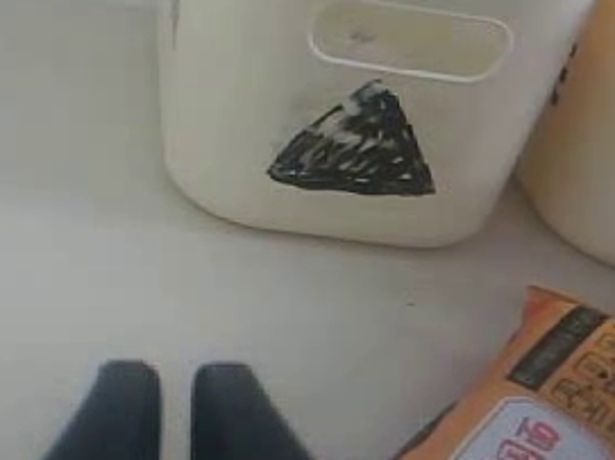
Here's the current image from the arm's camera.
1. How far would I have to move to get from pixel (x=450, y=196) to pixel (x=246, y=284) in a straight line? [mm]
100 mm.
2. Depth reading at pixel (x=105, y=114)? [mm]
550 mm.
3. Can you tell if pixel (x=169, y=230) is closer to the camera than pixel (x=132, y=347)? Answer yes or no.
No.
4. Depth reading at pixel (x=450, y=196)? [mm]
492 mm.
5. Next, the distance between pixel (x=275, y=116) and pixel (x=169, y=230). [mm]
70 mm.
6. Is the separation between pixel (x=275, y=116) and the camera under 220 mm? Answer yes or no.
No.
7. Estimate depth: pixel (x=246, y=284). [mm]
460 mm.
